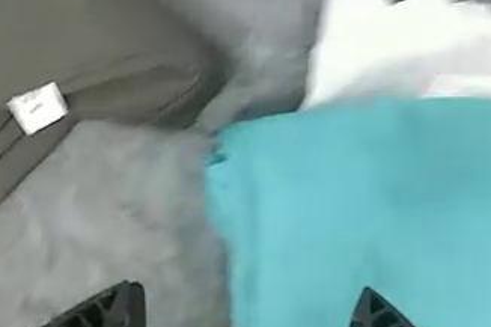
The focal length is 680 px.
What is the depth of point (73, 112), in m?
0.248
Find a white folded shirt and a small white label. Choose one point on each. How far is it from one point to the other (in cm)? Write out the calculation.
White folded shirt: pixel (422, 41), depth ≈ 25.0 cm
Small white label: pixel (38, 109), depth ≈ 24.1 cm
Difference in the image plane ≈ 14.1 cm
Depth difference = 25.0 - 24.1 = 0.9 cm
Distance = √(difference in the image plane² + depth difference²) = √(14.1² + 0.9²) = 14.1 cm
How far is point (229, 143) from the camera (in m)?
0.235
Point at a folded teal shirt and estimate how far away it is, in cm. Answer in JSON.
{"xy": [452, 282], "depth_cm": 24.0}
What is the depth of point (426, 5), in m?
0.252
